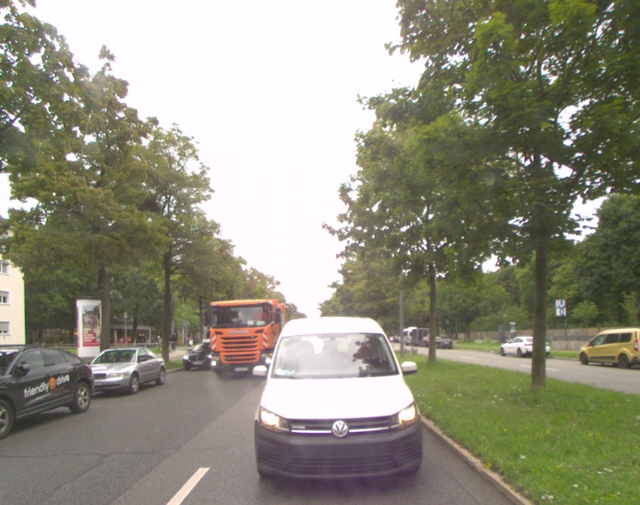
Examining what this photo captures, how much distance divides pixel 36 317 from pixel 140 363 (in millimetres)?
44768

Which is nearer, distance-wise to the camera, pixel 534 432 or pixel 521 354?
pixel 534 432

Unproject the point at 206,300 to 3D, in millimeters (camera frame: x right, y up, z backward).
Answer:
(-7756, -3381, -30543)

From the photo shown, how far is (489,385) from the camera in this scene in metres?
11.0

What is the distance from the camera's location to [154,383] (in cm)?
1468

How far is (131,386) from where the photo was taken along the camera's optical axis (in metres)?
12.4

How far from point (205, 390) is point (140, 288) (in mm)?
42866

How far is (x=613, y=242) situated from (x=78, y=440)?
6097 centimetres

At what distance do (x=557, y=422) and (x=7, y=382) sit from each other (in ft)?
30.4

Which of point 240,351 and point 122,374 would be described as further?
point 240,351

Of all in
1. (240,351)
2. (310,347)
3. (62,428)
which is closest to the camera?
(310,347)

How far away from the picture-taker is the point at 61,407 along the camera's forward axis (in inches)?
347

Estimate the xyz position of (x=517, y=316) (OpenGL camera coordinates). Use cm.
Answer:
(3011, -993, -6715)

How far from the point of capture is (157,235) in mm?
18208

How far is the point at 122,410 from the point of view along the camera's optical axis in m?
10.4

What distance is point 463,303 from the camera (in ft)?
205

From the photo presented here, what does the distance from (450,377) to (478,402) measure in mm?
4686

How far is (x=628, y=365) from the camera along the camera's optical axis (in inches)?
748

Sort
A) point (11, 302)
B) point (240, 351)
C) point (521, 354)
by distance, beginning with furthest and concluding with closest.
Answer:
point (11, 302)
point (521, 354)
point (240, 351)

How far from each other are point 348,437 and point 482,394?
675 centimetres

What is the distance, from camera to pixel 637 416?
7029 millimetres

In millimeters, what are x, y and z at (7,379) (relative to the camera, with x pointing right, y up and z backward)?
(-5486, -2231, -7552)

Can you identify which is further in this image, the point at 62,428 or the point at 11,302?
the point at 11,302
